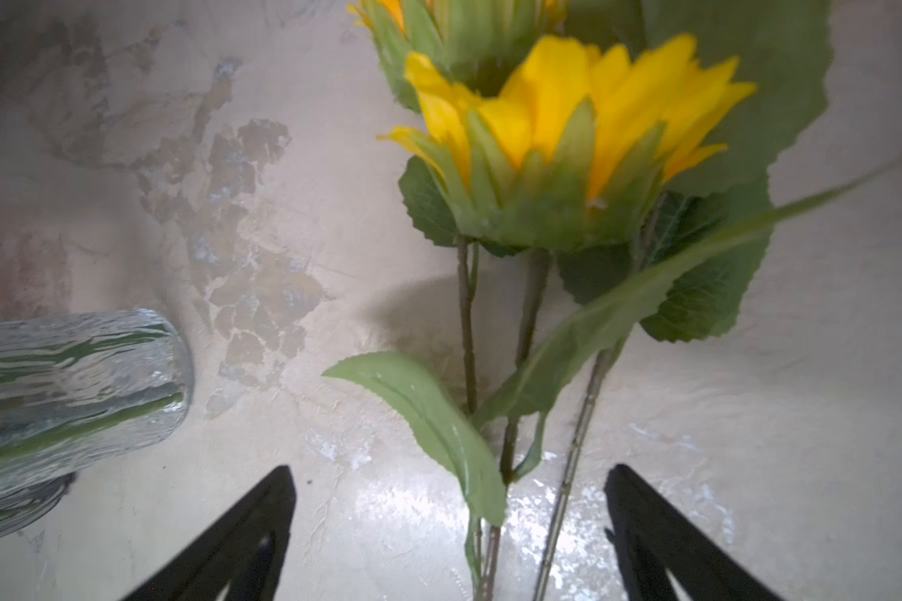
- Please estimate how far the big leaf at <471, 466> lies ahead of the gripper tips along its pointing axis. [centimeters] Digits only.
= 2
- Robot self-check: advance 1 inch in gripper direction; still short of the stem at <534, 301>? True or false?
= True
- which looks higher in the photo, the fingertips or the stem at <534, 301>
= The stem at <534, 301>
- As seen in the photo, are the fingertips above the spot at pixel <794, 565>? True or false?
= True
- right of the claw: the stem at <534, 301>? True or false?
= True
